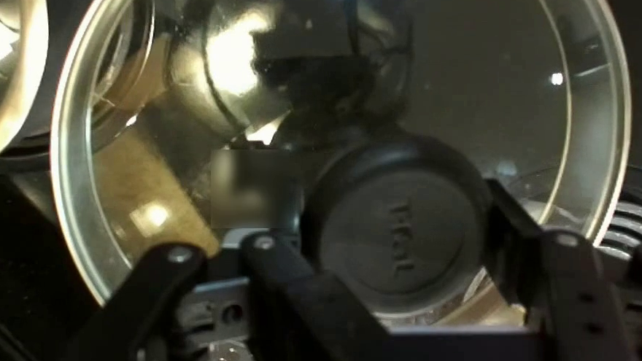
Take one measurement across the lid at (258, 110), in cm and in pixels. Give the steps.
Actual size ≈ 19.4 cm
Edges: (57, 110), (628, 110)
Apparent size = 628 - 57 = 571 px
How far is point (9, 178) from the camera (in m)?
0.374
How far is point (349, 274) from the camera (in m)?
0.142
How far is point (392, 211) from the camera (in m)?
0.139
